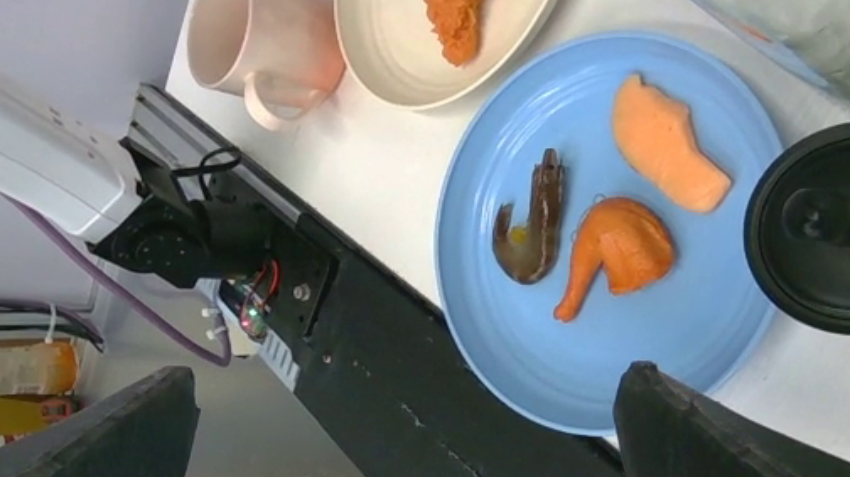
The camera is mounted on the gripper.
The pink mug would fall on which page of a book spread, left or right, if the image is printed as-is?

left

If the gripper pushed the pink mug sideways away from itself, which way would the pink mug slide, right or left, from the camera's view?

left

